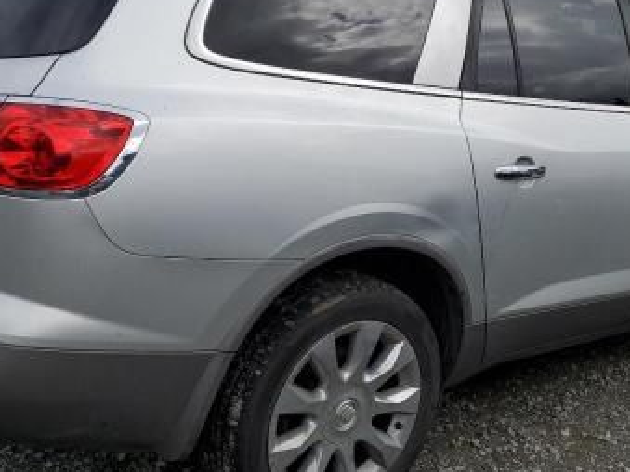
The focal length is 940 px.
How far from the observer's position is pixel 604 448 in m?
3.32

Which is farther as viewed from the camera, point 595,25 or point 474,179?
point 595,25

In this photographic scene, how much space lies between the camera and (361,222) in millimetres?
2489

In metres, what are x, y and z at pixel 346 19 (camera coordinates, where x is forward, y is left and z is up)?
(2.63, -0.09, 0.61)

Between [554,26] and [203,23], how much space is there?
4.31 ft

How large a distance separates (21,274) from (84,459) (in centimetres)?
107

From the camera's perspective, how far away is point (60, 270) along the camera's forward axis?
217 cm

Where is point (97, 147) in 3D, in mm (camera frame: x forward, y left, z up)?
(2167, 495, 202)

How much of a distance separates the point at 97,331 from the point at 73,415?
0.23 metres

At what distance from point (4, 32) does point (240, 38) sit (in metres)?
0.59

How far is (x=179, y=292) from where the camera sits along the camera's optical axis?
7.48ft

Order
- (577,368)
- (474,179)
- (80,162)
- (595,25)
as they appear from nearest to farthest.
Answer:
(80,162), (474,179), (595,25), (577,368)

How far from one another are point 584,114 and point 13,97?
5.96 ft

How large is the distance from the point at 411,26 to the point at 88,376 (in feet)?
4.40

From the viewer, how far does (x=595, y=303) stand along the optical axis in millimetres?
3234

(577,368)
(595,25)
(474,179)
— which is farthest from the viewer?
(577,368)

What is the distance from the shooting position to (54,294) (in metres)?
2.19

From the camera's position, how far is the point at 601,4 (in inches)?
129

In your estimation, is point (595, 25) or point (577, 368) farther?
point (577, 368)

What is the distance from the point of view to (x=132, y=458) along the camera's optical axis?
10.1 feet

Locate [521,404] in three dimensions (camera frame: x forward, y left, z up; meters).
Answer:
(3.59, -0.78, -0.64)

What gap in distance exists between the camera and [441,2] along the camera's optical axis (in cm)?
281

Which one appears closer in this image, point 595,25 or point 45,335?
point 45,335
